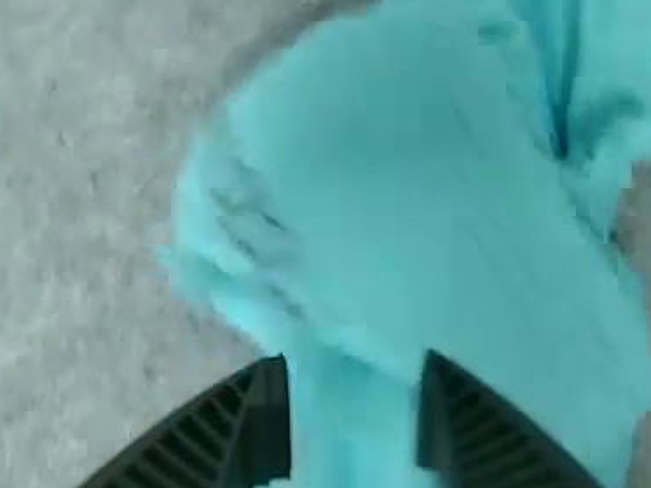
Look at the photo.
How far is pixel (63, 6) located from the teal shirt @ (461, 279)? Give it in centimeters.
16.7 cm
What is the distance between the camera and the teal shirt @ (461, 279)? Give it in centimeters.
21.7 cm
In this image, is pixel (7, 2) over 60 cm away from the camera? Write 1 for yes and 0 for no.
0
